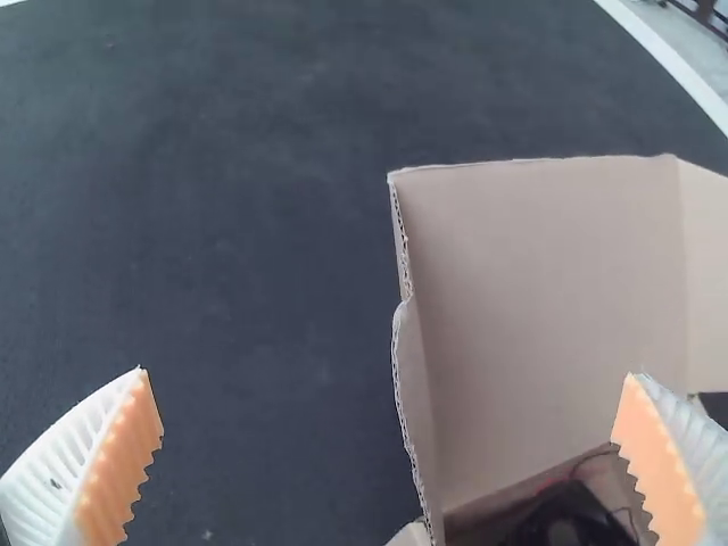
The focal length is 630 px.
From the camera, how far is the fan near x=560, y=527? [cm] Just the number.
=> 30.3
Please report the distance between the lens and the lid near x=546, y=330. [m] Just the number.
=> 0.241
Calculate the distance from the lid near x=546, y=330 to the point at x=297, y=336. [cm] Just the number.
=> 17.3
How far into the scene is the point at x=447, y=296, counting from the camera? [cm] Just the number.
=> 21.7
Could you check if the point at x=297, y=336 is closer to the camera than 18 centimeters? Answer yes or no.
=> no
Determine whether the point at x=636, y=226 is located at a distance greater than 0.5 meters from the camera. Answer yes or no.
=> no
